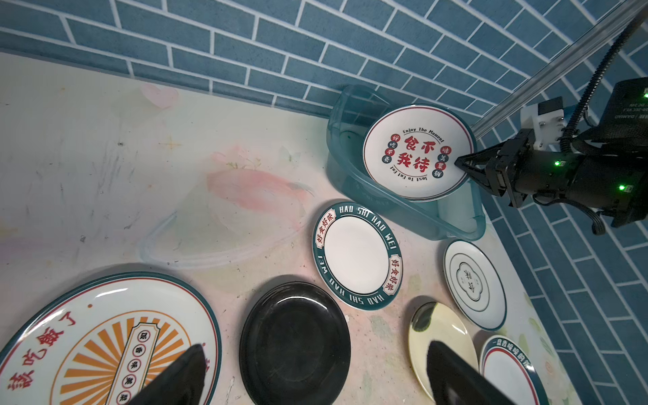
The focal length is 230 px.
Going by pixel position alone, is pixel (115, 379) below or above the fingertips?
Below.
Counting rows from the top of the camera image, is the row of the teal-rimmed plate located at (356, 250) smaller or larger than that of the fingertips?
Smaller.
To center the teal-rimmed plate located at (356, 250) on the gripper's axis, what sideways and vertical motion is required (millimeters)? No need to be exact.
78 to the right; 141 down
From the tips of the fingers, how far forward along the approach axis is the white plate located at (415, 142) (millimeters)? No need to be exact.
384
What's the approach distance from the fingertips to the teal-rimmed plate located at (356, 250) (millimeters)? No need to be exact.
282
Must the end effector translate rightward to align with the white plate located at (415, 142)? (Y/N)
Y.
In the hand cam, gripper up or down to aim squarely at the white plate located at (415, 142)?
up
